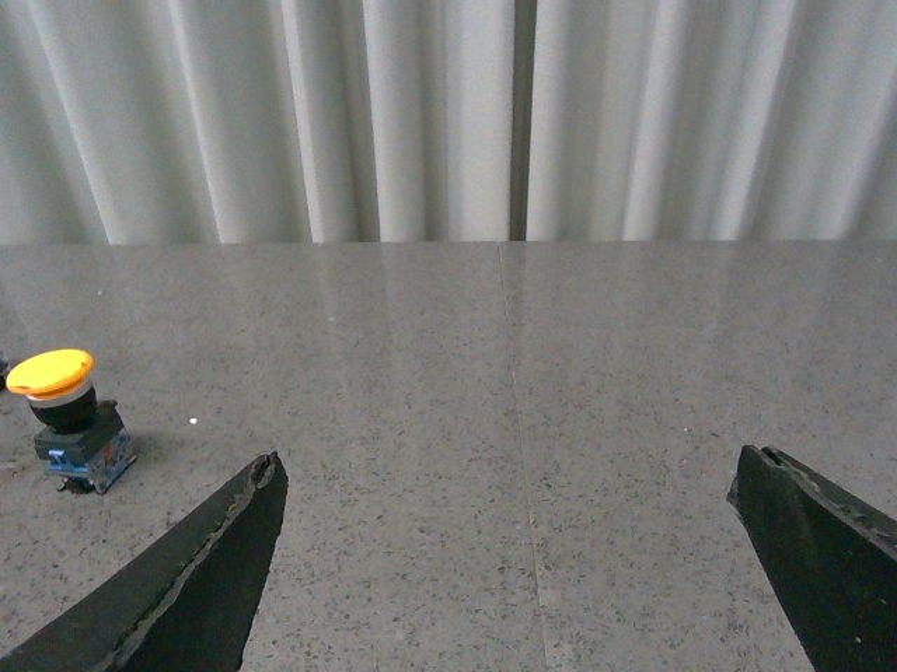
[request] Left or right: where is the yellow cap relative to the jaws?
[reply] left
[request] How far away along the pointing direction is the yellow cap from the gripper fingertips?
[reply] about 16.3 cm
